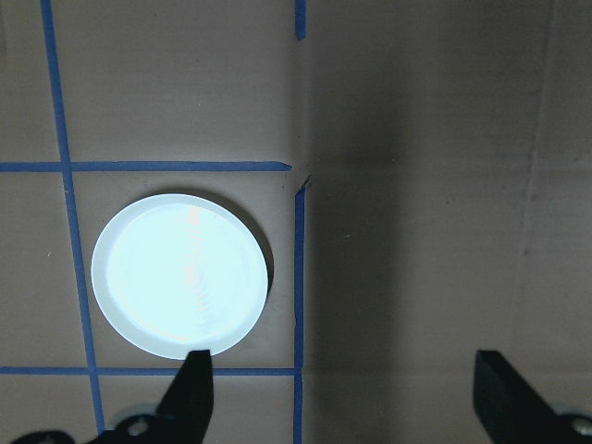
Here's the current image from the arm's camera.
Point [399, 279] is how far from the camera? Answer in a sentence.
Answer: Point [399, 279] is at a depth of 46.2 centimeters.
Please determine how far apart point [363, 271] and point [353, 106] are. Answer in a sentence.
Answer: Measured point to point, point [363, 271] and point [353, 106] are 17.2 centimeters apart.
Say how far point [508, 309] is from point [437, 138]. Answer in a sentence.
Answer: The estimated distance from point [437, 138] to point [508, 309] is 20.6 centimeters.
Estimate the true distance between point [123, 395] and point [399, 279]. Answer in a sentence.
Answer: The 3D distance between point [123, 395] and point [399, 279] comes to 34.7 centimeters.
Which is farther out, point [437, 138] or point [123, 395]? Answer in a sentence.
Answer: Of point [437, 138] and point [123, 395], the more distant from the viewpoint is point [123, 395].
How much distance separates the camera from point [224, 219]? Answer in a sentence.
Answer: Point [224, 219] has a depth from the camera of 43.9 centimeters.
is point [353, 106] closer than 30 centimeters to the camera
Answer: Nope
